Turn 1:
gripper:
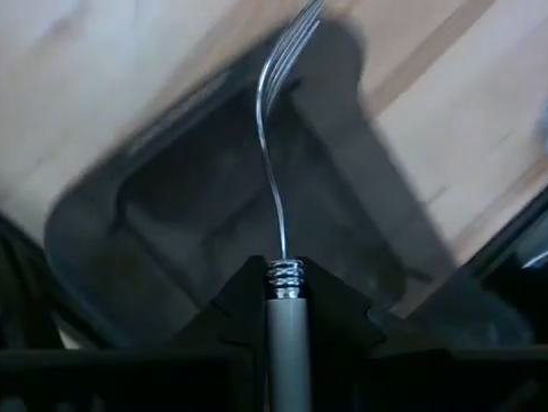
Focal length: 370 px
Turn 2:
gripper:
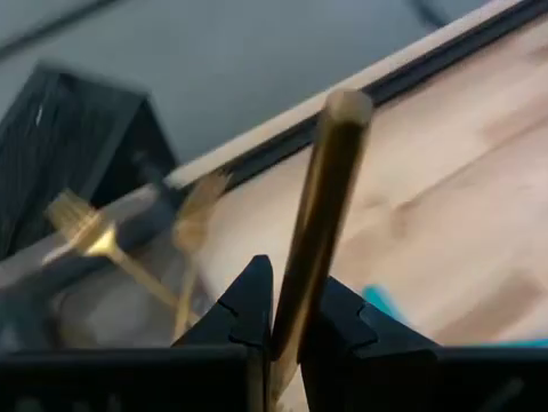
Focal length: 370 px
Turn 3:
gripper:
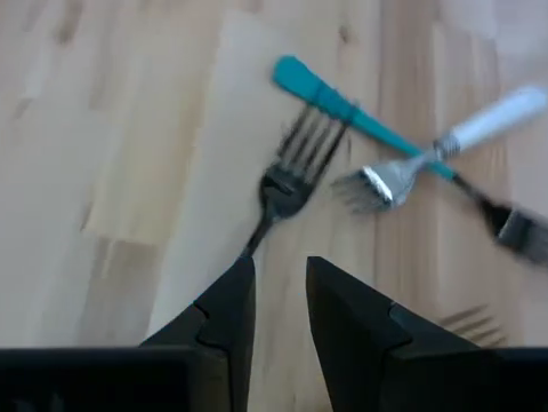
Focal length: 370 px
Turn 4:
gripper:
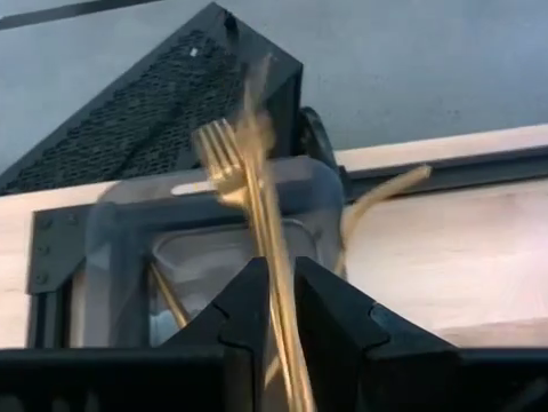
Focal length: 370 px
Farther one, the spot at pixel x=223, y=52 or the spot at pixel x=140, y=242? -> the spot at pixel x=223, y=52
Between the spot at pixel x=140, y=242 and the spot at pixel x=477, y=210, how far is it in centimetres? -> ~24.6 cm
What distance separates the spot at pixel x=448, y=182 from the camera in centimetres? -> ~28.0 cm
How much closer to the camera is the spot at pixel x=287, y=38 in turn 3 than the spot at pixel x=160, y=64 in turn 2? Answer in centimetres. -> 118.7 cm
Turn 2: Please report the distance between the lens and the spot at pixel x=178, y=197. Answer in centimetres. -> ~32.4 cm
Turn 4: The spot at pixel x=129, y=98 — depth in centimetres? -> ~64.0 cm
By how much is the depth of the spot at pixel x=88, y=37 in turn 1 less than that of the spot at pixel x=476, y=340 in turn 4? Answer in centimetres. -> 6.7 cm
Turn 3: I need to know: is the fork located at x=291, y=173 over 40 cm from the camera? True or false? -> false
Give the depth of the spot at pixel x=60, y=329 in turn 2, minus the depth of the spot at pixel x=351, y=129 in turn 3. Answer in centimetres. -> 8.9 cm
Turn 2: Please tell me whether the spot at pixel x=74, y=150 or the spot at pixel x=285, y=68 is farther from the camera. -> the spot at pixel x=285, y=68
